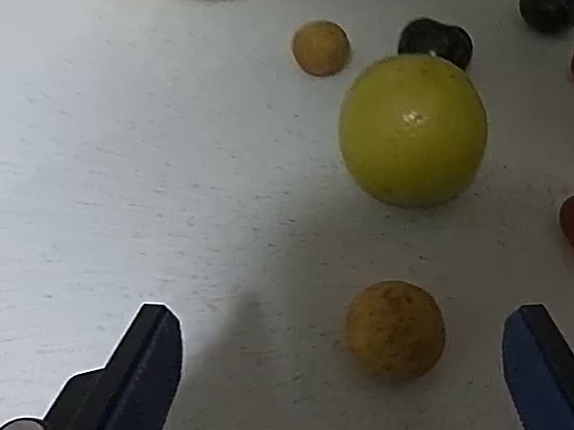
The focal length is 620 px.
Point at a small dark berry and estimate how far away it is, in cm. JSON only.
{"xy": [551, 1], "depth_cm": 25.3}
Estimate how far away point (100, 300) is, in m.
0.184
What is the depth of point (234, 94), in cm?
25.0
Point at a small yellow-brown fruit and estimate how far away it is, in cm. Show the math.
Location: (395, 323)
Edge pixels: (345, 330), (445, 330)
Size in the image = 445 - 345 = 100 px
Physical size ≈ 2.5 cm
Depth = focal length * physical size / size in the image = 620 * 2.5 / 100 = 15.5 cm
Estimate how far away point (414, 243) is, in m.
0.193
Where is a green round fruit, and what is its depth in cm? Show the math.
Location: (411, 123)
Edge pixels: (412, 54), (412, 206)
Size in the image = 206 - 54 = 152 px
Physical size ≈ 4.7 cm
Depth = focal length * physical size / size in the image = 620 * 4.7 / 152 = 19.2 cm
